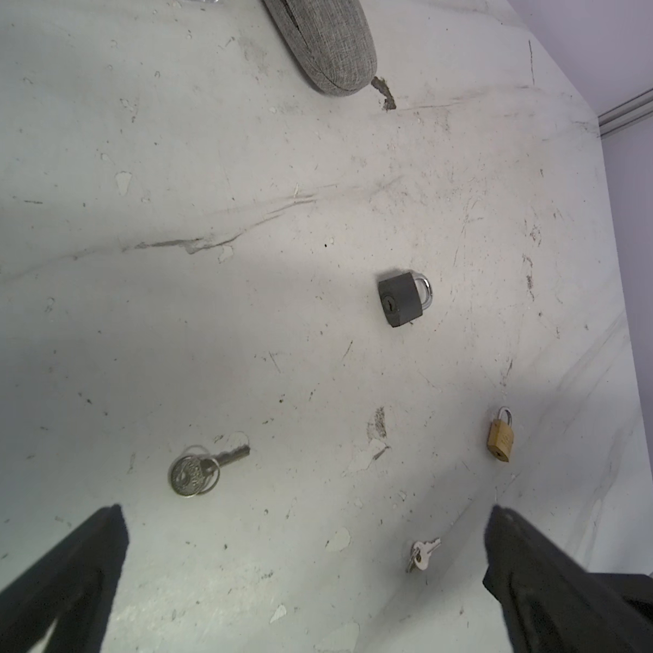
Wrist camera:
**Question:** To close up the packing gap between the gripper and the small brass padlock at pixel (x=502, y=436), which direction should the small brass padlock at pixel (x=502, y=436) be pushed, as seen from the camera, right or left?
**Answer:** left

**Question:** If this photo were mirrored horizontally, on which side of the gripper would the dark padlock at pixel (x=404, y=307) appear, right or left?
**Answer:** left

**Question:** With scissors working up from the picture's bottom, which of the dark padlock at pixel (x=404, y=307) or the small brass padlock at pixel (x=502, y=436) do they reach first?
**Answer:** the small brass padlock

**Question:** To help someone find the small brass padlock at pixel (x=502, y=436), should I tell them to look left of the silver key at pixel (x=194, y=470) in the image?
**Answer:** no

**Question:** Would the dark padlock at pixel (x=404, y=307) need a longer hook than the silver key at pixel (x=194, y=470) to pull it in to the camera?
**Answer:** yes

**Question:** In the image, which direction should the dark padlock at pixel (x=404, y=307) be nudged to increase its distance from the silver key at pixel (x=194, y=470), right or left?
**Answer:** right

